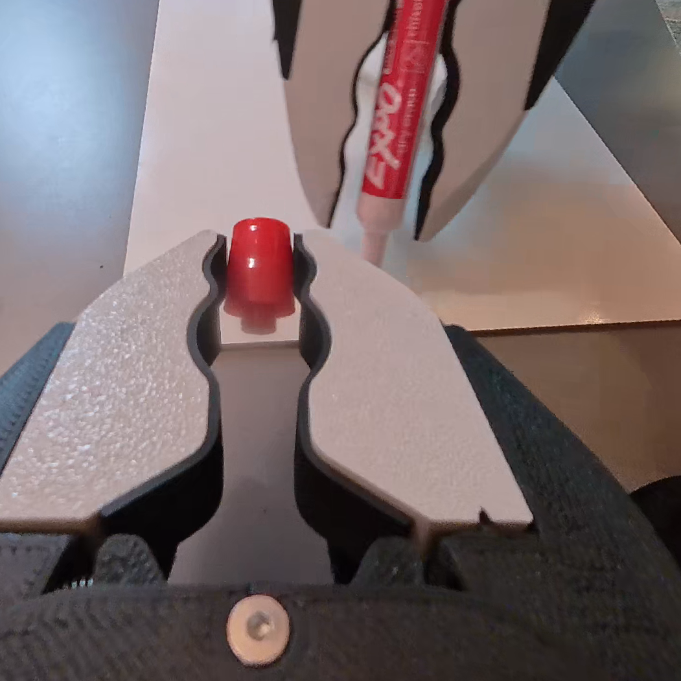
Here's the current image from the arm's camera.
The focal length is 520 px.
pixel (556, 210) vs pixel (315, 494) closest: Pixel (315, 494)
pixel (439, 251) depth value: 0.224 metres
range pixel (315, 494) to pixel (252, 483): 0.095 metres
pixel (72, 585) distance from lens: 0.062 metres
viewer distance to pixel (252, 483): 0.165 metres
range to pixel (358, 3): 0.152 metres
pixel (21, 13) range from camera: 0.291 metres
